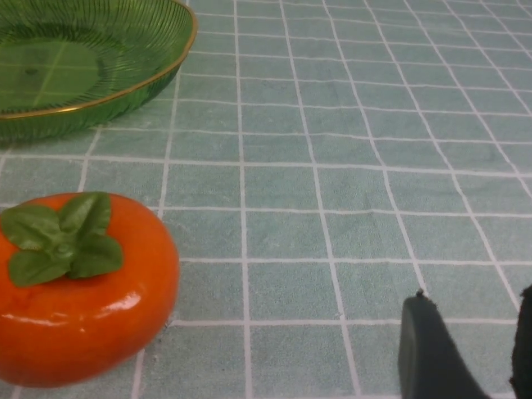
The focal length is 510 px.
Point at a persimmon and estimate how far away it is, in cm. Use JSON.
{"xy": [61, 280], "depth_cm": 19.0}
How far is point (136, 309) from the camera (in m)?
0.19
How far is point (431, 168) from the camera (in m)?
0.35
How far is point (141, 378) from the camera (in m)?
0.22
